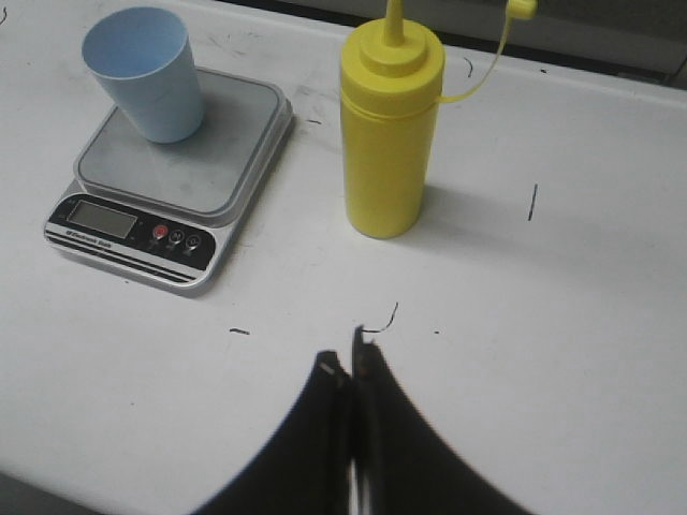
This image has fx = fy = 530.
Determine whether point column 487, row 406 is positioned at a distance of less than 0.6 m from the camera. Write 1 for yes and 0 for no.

1

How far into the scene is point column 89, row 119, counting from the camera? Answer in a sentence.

The picture puts point column 89, row 119 at a depth of 0.51 m.

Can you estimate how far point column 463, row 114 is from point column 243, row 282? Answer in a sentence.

From point column 243, row 282 to point column 463, row 114 it is 0.26 m.

